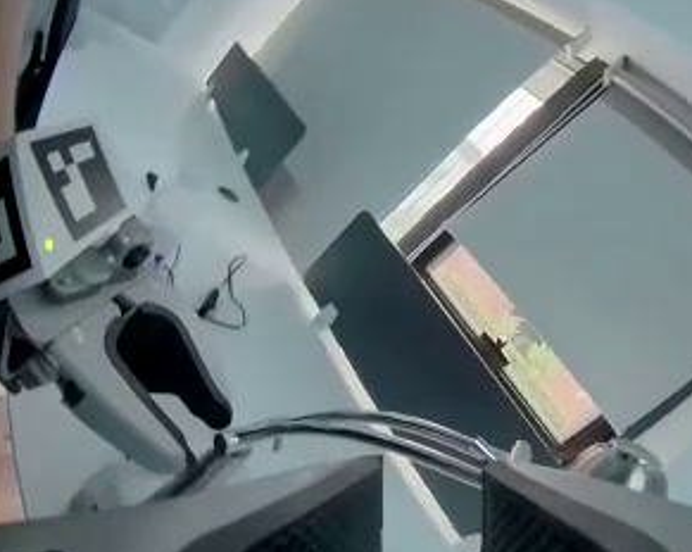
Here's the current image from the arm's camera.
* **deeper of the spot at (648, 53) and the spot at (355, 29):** the spot at (355, 29)
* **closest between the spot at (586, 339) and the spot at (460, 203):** the spot at (586, 339)
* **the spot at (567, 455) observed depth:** 74.1cm
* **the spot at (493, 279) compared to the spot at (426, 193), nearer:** the spot at (493, 279)
